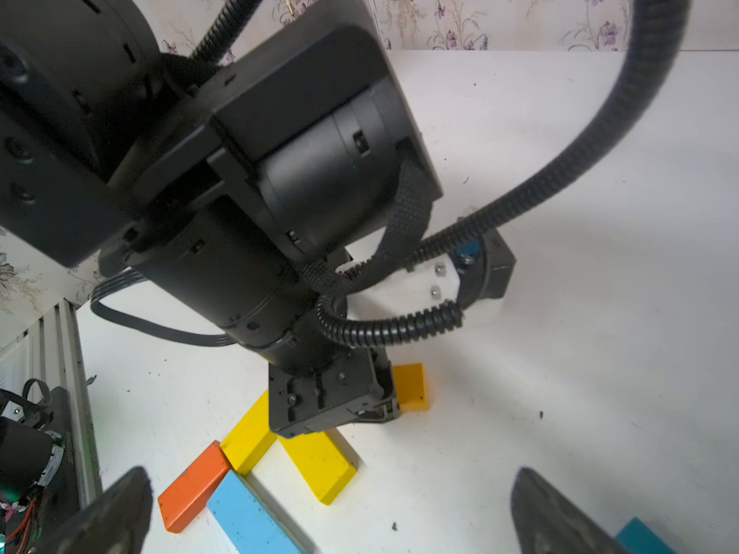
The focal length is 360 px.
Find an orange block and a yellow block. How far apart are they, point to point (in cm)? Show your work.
Orange block: pixel (183, 499), depth ≈ 28.2 cm
Yellow block: pixel (247, 443), depth ≈ 28.9 cm
Gap in the image plane ≈ 6.2 cm
Depth gap = 28.9 - 28.2 = 0.7 cm
Total distance = √(gap in the image plane² + depth gap²) = √(6.2² + 0.7²) = 6.2 cm
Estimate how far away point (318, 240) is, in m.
0.136
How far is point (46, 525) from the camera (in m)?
0.323
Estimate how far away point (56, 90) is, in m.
0.092
